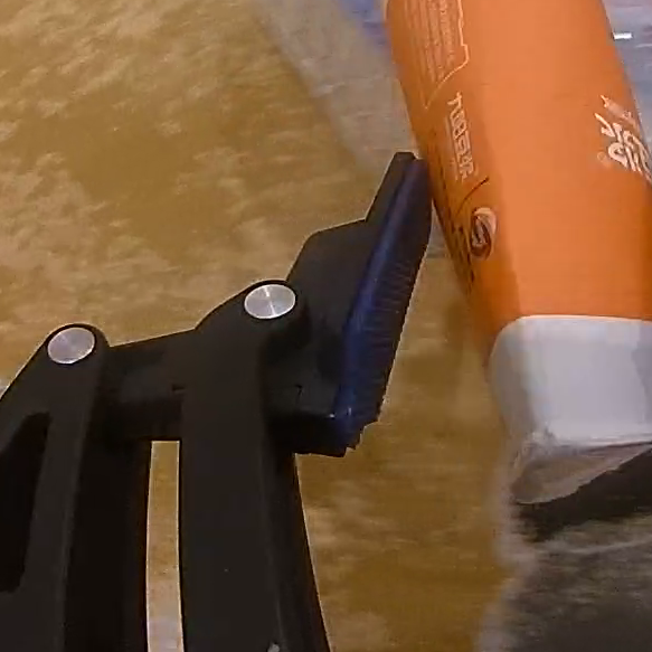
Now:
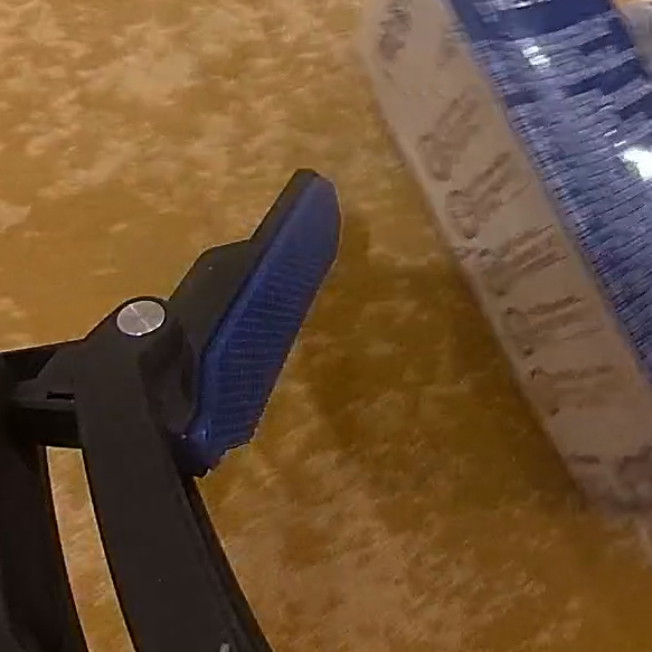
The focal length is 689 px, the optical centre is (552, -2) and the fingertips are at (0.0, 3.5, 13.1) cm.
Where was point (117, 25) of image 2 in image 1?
[110, 0]
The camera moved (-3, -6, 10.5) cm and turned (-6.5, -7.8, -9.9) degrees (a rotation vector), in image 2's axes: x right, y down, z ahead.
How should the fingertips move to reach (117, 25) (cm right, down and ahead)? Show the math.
Match in image 1: (110, 0)
Lens distortion: too large to triangulate
Depth by eye ~ 14.1 cm
Right of the camera ~ -10.4 cm
Down from the camera ~ 0.6 cm
Offset = (right, down, depth) - fingertips = (-10.4, 0.6, 14.1) - (0.0, 3.5, 13.1) = (-10.4, -2.9, 1.0) cm
Would closing now pinch that exact spot? no
